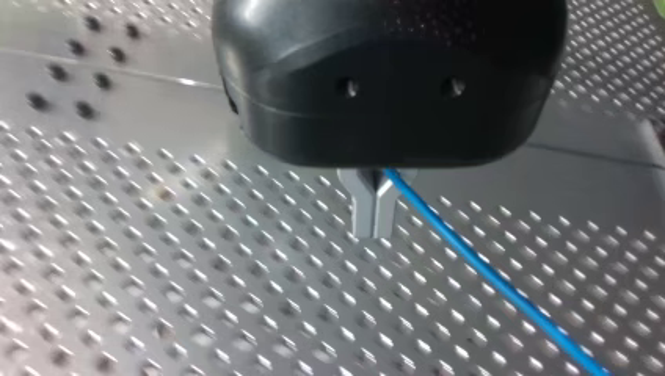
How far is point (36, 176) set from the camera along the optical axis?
27.6cm

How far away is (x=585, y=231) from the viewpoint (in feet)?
1.026

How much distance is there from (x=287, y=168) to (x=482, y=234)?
0.130 meters

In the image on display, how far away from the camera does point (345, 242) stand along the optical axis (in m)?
0.280

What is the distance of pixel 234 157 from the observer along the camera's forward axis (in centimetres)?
30.7

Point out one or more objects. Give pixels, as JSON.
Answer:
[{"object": "thin blue cable", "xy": [486, 274]}]

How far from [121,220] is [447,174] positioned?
0.207 m

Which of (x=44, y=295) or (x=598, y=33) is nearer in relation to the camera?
(x=44, y=295)

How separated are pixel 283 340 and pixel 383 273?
70mm

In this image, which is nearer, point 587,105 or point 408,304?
point 408,304

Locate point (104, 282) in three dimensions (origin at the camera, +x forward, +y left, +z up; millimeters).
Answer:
(244, 119, -41)

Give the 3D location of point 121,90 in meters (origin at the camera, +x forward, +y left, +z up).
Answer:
(0.328, 0.149, 0.078)

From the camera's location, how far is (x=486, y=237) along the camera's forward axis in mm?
297

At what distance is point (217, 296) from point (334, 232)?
7.7cm

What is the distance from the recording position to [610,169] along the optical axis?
0.353m

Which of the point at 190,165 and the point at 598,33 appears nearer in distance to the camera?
the point at 190,165

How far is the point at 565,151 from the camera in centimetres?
35.8

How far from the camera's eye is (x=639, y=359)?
26.1cm
